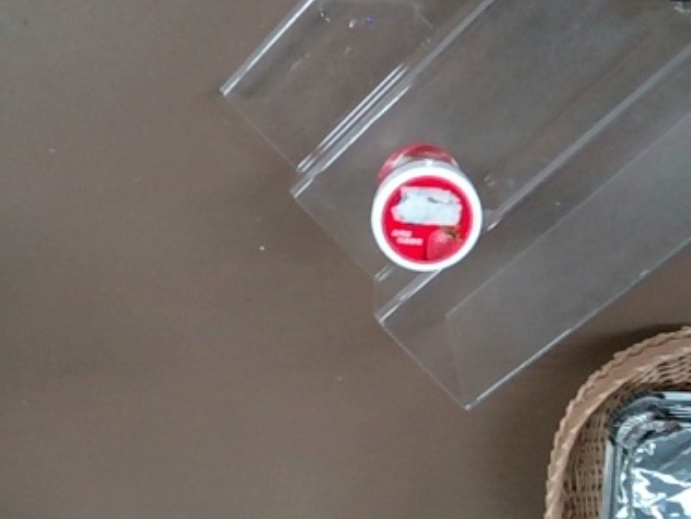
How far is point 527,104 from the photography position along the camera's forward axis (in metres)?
0.505

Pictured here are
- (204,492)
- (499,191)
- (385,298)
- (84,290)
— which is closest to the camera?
(385,298)

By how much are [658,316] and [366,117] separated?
0.874ft

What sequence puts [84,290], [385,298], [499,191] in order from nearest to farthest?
[385,298] → [499,191] → [84,290]

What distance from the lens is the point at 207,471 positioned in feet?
2.015

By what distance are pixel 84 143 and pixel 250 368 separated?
21.9 centimetres

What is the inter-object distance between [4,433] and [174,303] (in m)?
0.212

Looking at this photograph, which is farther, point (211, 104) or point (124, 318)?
point (124, 318)

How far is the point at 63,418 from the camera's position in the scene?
0.607 metres

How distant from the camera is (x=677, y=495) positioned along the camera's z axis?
1.664 ft

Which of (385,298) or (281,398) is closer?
(385,298)

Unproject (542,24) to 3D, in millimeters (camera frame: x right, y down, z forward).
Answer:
(130, -156, 489)

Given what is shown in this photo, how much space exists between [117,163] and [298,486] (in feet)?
1.024

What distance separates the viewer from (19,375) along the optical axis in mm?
596

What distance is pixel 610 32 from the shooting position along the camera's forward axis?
1.601ft

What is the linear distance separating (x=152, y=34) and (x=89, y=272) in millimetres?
192

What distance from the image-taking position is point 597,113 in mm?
503

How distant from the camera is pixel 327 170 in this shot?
52.8 centimetres

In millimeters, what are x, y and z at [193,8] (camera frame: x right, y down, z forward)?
(-106, -174, 500)

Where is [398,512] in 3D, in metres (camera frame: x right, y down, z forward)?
(0.046, 0.222, 0.615)

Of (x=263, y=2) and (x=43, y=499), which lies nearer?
(x=263, y=2)

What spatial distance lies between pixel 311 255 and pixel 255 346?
0.091m

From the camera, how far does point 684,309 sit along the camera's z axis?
0.544 meters
